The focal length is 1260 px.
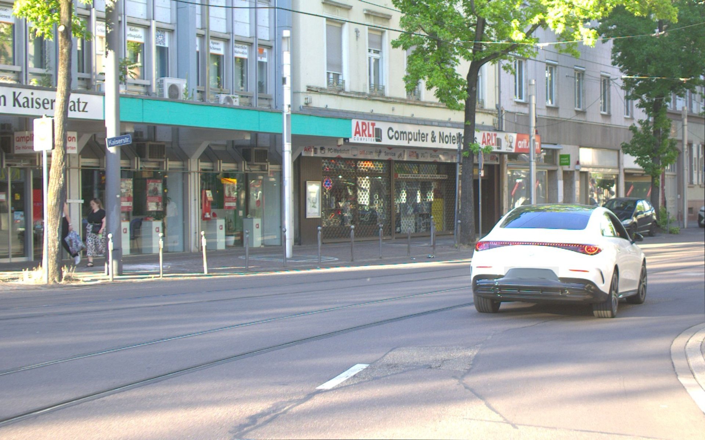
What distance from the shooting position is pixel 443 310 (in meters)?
17.2

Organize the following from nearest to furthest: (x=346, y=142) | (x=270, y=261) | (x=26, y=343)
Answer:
1. (x=26, y=343)
2. (x=270, y=261)
3. (x=346, y=142)

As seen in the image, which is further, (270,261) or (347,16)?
(347,16)

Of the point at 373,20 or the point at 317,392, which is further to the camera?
the point at 373,20

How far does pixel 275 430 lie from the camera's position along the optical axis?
8.53 meters

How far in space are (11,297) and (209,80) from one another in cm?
1593

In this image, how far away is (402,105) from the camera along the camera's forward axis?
44.2 meters

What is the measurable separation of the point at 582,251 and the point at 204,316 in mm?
4911

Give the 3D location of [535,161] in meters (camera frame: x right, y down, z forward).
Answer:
(7.95, -2.31, 53.83)

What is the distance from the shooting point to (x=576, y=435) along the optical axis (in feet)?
27.5

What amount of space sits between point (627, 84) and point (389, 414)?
183 ft

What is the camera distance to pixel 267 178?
130 ft

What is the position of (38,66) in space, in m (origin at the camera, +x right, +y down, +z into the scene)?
(-7.58, -3.60, 30.55)

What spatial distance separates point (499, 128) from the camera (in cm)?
4641

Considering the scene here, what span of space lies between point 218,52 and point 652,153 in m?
26.1

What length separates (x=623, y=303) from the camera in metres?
15.7

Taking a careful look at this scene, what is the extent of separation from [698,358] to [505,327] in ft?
10.0

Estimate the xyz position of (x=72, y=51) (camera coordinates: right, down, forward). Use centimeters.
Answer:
(-690, -406, 3127)

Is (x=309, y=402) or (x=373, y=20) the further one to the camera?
(x=373, y=20)

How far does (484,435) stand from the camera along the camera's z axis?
8.30m

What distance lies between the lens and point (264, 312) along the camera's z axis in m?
16.9

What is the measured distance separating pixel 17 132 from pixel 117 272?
209 inches

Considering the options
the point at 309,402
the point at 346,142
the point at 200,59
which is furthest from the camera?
the point at 346,142
